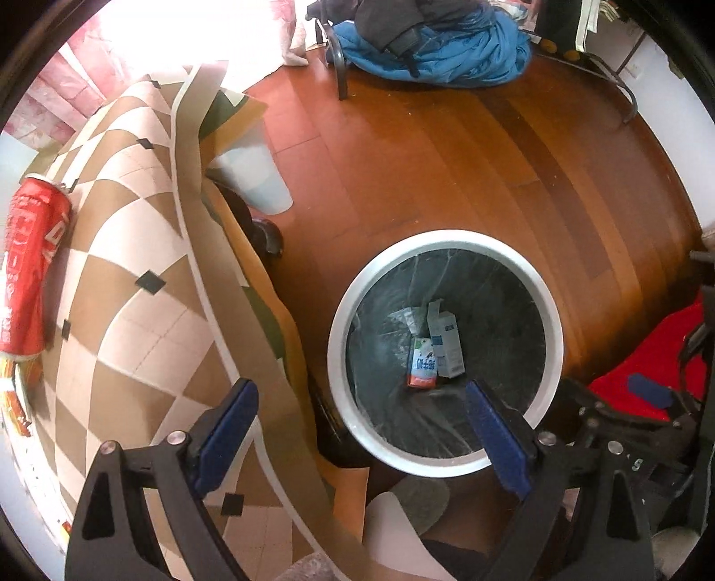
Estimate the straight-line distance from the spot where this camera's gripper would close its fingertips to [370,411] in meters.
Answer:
0.153

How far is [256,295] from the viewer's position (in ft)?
0.775

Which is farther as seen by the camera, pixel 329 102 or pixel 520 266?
pixel 329 102

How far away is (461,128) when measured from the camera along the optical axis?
0.564 meters

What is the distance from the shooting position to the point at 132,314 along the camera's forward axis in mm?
94

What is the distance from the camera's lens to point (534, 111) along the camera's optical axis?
572 mm

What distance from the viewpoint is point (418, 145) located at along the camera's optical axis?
0.560m

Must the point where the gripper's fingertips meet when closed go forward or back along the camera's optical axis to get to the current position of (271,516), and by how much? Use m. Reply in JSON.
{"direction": "back", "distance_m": 0.023}

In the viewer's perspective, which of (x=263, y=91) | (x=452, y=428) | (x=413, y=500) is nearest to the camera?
(x=452, y=428)

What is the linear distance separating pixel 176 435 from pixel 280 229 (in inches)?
20.85

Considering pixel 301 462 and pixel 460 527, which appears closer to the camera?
pixel 301 462

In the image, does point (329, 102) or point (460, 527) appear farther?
point (329, 102)

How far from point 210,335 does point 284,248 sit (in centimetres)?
43.3

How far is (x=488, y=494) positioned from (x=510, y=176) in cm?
74.2

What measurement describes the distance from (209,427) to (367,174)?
583 mm

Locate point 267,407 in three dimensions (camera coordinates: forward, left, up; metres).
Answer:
(0.146, 0.054, -0.061)

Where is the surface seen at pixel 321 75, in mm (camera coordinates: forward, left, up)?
(612, 114, 691)

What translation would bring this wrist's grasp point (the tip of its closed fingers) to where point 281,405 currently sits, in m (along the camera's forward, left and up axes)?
(0.029, 0.049, -0.029)

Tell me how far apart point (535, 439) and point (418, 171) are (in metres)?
0.596

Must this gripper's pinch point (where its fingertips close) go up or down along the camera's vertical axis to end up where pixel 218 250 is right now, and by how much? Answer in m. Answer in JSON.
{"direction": "up", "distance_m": 0.075}

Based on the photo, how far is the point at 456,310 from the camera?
1.406 ft

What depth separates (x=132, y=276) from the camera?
0.327ft

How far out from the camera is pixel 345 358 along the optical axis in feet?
0.837

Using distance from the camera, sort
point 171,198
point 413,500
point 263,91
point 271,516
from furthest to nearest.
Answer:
point 263,91 > point 413,500 > point 171,198 > point 271,516

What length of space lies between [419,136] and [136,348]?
680mm

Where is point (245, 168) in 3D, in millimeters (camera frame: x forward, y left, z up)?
(368, 179, 213)

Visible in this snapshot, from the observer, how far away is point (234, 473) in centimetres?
10.4
